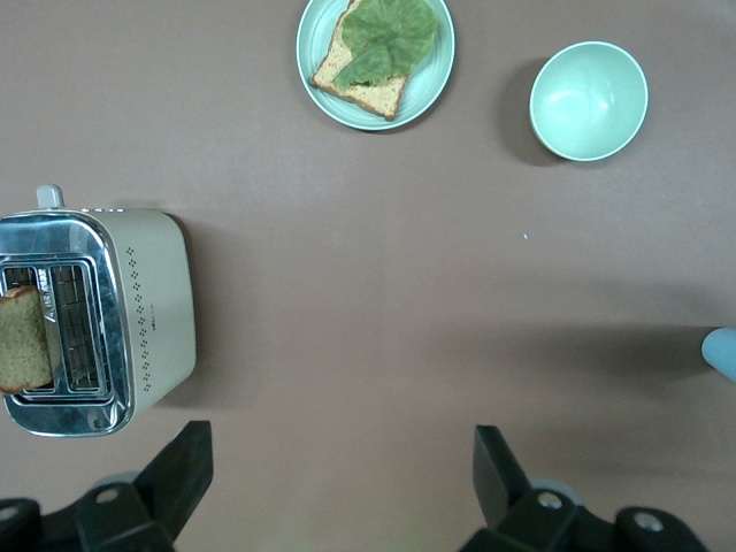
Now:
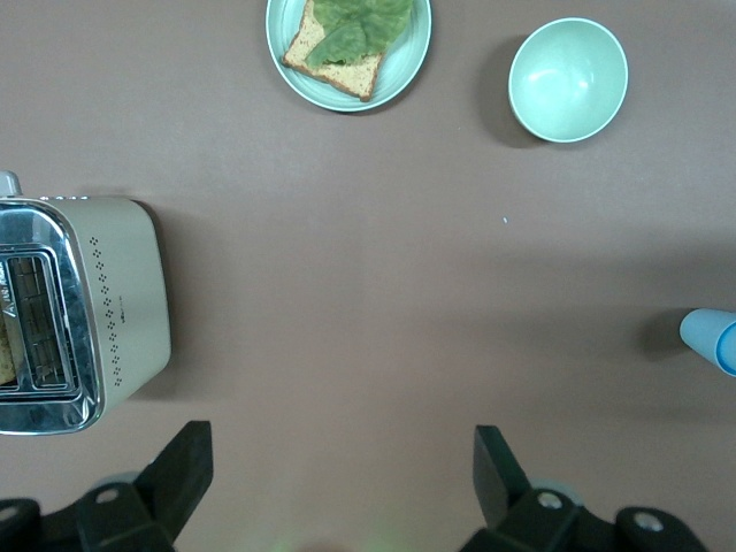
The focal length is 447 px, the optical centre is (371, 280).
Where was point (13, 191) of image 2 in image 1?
[56, 203]
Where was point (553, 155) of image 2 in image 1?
[574, 173]
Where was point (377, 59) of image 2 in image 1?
[402, 80]
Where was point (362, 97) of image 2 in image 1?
[387, 116]
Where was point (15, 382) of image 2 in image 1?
[51, 385]
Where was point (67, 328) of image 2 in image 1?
[102, 334]
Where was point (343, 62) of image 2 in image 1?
[369, 83]
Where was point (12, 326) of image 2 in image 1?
[50, 330]
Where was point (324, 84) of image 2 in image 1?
[351, 104]
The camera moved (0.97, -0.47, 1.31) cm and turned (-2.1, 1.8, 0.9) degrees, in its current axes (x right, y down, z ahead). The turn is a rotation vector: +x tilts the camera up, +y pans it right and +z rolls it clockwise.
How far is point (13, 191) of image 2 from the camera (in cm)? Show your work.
Same point in image 1: (56, 203)
Lens distortion: small
With the camera's turn undone = (56, 203) rotated by (2.1, -1.8, -0.9) degrees = (31, 189)
Parallax in x = 31 - 13 = 18 px
Pixels from centre = 31 - 371 = -340 px
Depth = (focal length · move right - pixels from centre · move ahead) / parallax = (447 · 0.97 - (-340) · 1.31) / 18 = (433.59 - (-445.4)) / 18 = 878.99 / 18 = 48.8 cm
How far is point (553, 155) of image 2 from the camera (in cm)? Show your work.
Same point in image 1: (574, 173)
Lens distortion: small
With the camera's turn undone = (574, 173) rotated by (2.1, -1.8, -0.9) degrees = (557, 154)
Parallax in x = 557 - 553 = 4 px, too small to triangulate
Depth by eye ≈ 57.3 cm
